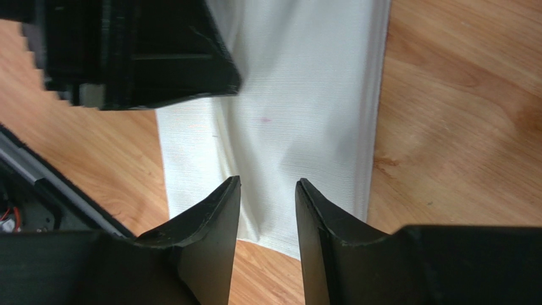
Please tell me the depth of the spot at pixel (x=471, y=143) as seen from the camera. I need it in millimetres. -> 147 mm
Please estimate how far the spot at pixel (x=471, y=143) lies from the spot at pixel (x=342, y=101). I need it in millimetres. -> 73 mm
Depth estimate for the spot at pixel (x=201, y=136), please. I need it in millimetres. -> 216 mm
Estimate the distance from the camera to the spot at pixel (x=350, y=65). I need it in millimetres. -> 160 mm
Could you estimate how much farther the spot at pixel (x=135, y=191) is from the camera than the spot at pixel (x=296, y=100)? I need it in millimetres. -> 86 mm
